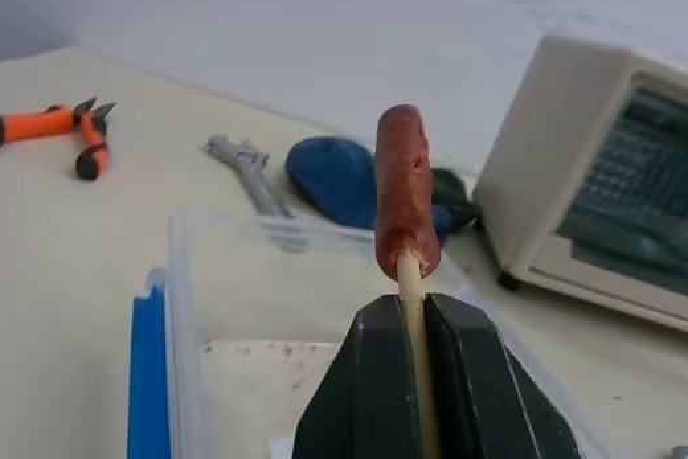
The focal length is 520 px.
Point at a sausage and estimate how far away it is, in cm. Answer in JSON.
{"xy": [405, 229], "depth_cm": 11.4}
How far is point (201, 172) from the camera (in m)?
0.387
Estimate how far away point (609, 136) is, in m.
0.349
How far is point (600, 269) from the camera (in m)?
0.370
